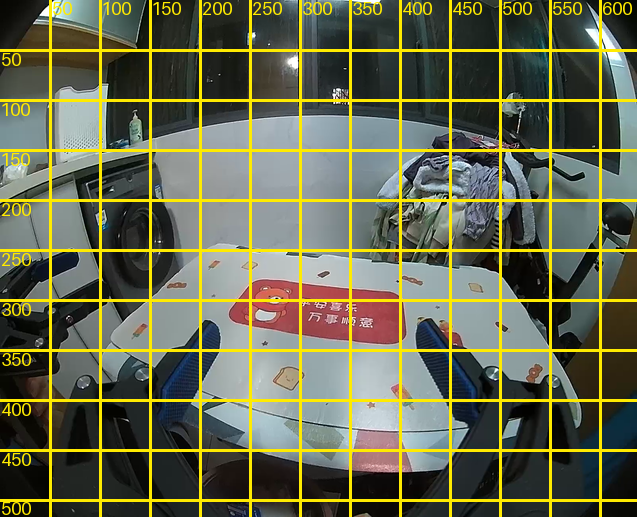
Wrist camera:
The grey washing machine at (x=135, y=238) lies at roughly 41.9 inches from the camera.
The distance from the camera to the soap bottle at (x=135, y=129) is 41.7 inches.
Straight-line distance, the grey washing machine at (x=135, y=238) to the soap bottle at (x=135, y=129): 27.9 inches.
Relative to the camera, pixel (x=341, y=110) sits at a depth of 47.2 inches.
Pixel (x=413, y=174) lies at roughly 39.6 inches from the camera.
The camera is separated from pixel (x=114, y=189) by 30.8 inches.
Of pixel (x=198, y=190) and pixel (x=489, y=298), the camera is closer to pixel (x=489, y=298).
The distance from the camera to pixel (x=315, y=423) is 11.4 inches.
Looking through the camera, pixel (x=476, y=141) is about 34.8 inches away.
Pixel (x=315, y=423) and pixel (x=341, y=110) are 54.9 inches apart.
